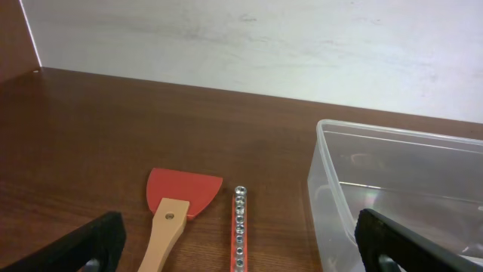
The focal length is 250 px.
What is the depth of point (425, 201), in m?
0.356
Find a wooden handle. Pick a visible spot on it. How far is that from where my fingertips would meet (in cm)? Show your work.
Where the fingertips would meet: at (239, 223), depth: about 9.5 cm
Wooden handle: at (170, 215), depth: about 27.5 cm
Forward = object depth - fingertip depth = 27.5 - 9.5 = 18.0 cm
Right of the fingertips: about -8.0 cm
Down from the fingertips: about 5.5 cm
Straight-line distance = sqrt(forward^2 + right^2 + down^2) = sqrt(18.0^2 + (-8.0)^2 + 5.5^2) = 20.5 cm
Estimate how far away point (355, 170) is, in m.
0.354
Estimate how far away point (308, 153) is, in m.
0.432
